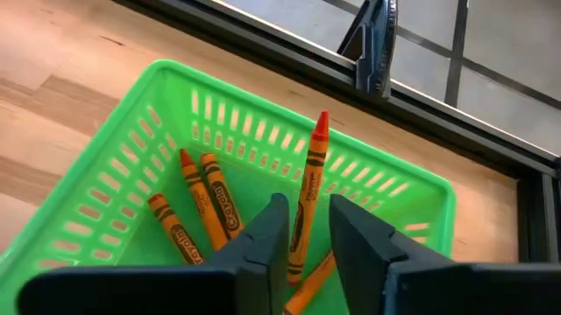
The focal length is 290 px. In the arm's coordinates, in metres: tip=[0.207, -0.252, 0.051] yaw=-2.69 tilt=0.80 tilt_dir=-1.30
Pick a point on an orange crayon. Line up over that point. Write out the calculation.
Orange crayon: pixel (308, 194)
Where the gripper would land: (310, 208)
Gap right in the picture ≈ 0.000 m
Gap up in the picture ≈ 0.005 m
Picture right, in the arm's axes = (cos(yaw), sin(yaw)) = (cos(-2.69), sin(-2.69)) = (-0.900, -0.436)
Picture up, in the arm's axes = (-sin(yaw), cos(yaw)) = (0.436, -0.900)
Move = gap right × picture right + gap up × picture up = 0.000 × (-0.900, -0.436) + 0.005 × (0.436, -0.900) = (0.002, -0.005) m
Target = tip + move = (0.207, -0.252) + (0.002, -0.005) = (0.209, -0.257) m
Length of the move = √(0.002² + (-0.005)²) = 0.005 m
Lined up before moving (within 0.02 m)? 0.005 < 0.02, so yes
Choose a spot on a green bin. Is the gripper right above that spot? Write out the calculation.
Green bin: pixel (131, 143)
Where the gripper would land: (310, 208)
Gap right in the picture ≈ -0.075 m
Gap up in the picture ≈ 0.028 m
Picture right, in the arm's axes = (cos(yaw), sin(yaw)) = (cos(-2.69), sin(-2.69)) = (-0.900, -0.436)
Picture up, in the arm's axes = (-sin(yaw), cos(yaw)) = (0.436, -0.900)
Move = gap right × picture right + gap up × picture up = -0.075 × (-0.900, -0.436) + 0.028 × (0.436, -0.900) = (0.080, 0.007) m
Target = tip + move = (0.207, -0.252) + (0.080, 0.007) = (0.287, -0.245) m
Length of the move = √(0.080² + 0.007²) = 0.080 m
Lined up (within 0.02 m)? 0.080 ≥ 0.02, so no
